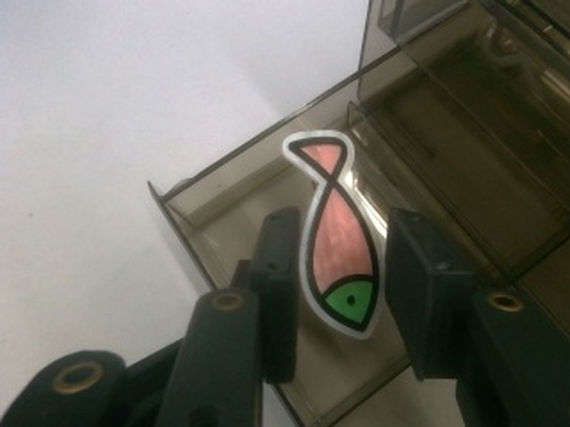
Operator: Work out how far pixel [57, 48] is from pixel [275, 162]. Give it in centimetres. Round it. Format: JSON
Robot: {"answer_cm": 11}
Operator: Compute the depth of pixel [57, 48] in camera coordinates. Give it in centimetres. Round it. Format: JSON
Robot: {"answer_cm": 17}
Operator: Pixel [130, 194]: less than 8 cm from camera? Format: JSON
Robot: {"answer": false}
